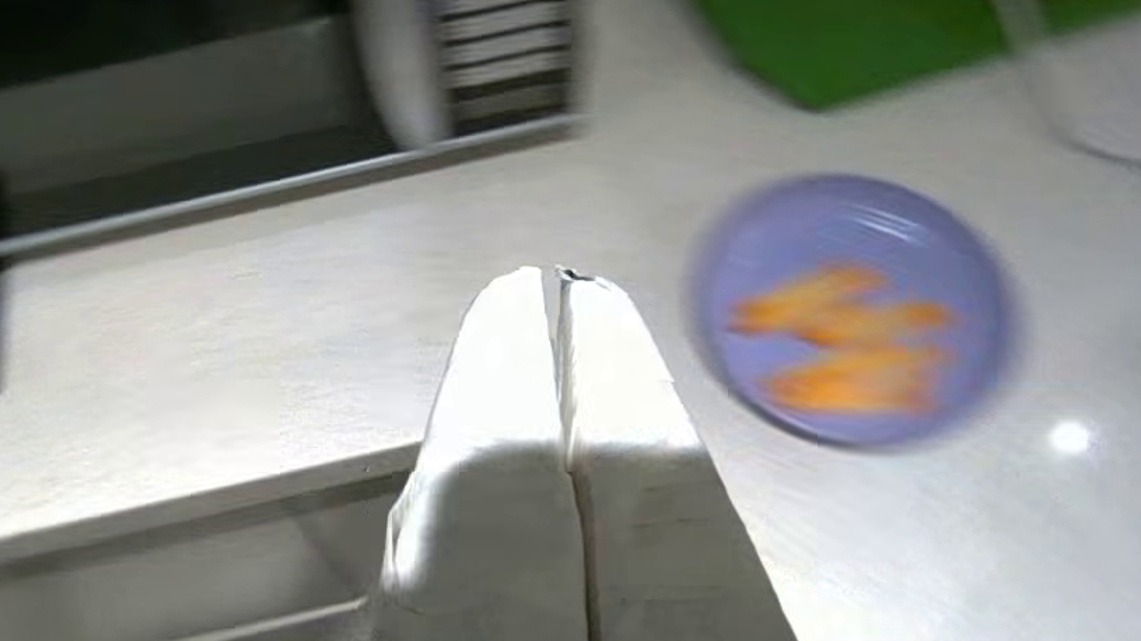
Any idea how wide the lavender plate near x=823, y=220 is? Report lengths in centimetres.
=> 20.1 centimetres, roughly.
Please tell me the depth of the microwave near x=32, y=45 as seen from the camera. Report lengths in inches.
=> 18.9 inches.
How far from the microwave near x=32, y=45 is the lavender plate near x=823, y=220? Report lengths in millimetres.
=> About 512 millimetres, straight-line.
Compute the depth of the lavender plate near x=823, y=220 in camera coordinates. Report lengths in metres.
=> About 0.629 metres.
